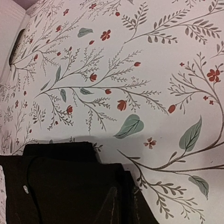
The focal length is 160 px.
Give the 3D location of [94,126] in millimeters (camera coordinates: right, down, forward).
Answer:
(-19, 16, 180)

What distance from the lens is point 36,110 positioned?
0.820 ft

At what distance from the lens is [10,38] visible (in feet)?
1.049

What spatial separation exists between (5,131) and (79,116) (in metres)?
0.248

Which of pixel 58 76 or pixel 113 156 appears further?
pixel 58 76

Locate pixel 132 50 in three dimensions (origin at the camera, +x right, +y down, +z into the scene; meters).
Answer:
(0.023, -0.069, 0.169)

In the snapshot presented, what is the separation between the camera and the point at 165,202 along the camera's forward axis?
4.98 inches

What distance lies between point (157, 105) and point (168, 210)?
102mm

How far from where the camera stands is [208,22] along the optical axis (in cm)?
12.6

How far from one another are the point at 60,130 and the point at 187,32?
7.72 inches

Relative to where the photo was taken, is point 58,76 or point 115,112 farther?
point 58,76

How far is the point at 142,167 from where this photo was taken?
144mm

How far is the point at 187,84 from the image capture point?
0.439 feet

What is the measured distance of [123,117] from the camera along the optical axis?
163 millimetres

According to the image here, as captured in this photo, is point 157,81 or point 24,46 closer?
point 157,81

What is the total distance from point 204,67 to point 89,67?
13.6 cm

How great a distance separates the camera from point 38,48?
28.5 centimetres
